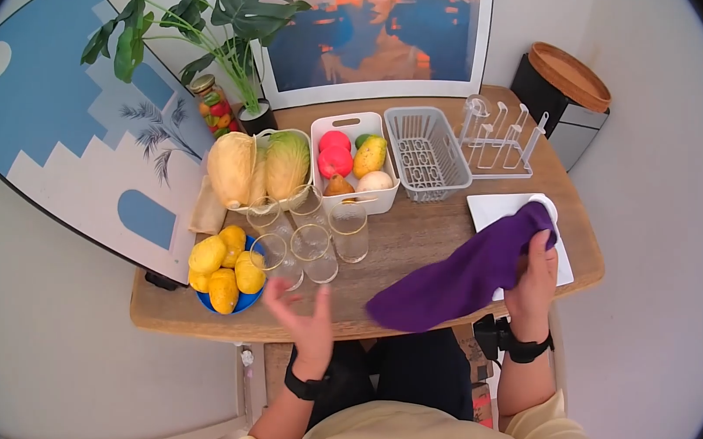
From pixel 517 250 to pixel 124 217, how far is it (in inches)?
25.08

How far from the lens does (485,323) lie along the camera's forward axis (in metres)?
0.283

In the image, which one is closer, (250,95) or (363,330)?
(363,330)

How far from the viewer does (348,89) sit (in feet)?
2.510

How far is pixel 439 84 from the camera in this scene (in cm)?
76.1

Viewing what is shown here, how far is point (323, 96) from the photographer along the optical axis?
2.528 ft

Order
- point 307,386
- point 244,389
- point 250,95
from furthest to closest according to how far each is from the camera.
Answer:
1. point 244,389
2. point 250,95
3. point 307,386

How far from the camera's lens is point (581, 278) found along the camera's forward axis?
47.7 centimetres

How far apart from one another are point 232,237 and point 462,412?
616mm

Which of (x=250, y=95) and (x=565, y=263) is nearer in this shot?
(x=565, y=263)

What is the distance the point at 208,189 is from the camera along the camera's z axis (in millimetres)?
627

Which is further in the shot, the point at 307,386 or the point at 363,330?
the point at 363,330

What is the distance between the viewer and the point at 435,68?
0.714 meters

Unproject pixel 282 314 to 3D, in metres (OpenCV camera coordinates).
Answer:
(-0.090, 0.124, 0.325)

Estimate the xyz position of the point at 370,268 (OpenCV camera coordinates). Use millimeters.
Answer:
(37, 98, 530)

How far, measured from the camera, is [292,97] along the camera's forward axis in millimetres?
758

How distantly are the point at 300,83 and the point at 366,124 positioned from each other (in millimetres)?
282

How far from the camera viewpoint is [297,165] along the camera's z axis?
553mm

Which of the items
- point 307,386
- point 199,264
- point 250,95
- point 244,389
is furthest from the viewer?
point 244,389

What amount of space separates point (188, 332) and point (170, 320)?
0.066m

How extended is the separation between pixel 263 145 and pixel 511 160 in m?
0.663

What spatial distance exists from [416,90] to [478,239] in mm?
691

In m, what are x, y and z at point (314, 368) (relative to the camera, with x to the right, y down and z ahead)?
(-0.051, 0.206, 0.327)
